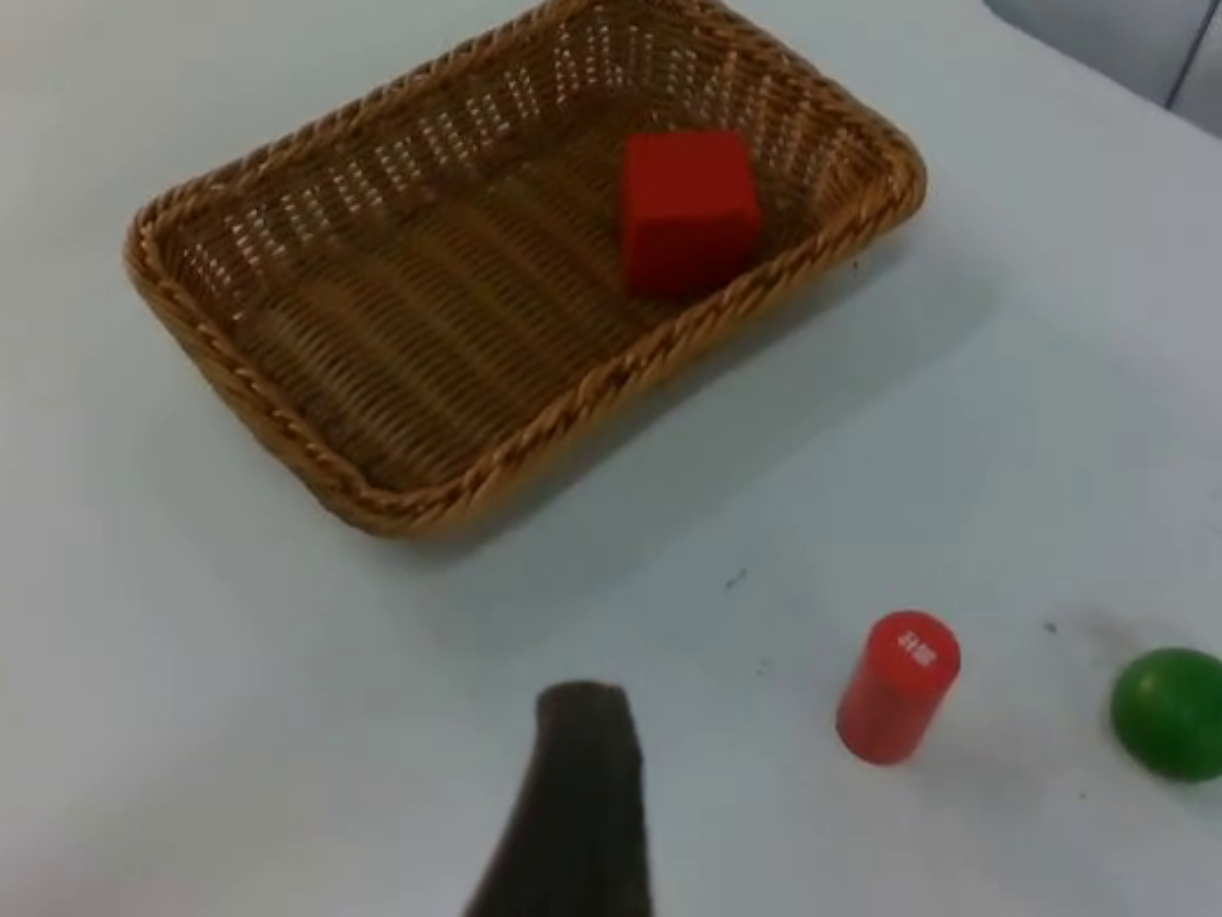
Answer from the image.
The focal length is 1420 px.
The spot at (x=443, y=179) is 2.3 centimeters above the table.
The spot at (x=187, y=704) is 0.0 centimeters above the table.
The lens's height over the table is 46.8 centimeters.
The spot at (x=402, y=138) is 5.0 centimeters above the table.
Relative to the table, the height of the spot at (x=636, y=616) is 0.0 centimeters.
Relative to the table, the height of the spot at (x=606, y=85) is 2.5 centimeters.
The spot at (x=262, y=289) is 2.0 centimeters above the table.
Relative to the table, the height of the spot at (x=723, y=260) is 4.0 centimeters.
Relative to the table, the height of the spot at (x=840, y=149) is 5.1 centimeters.
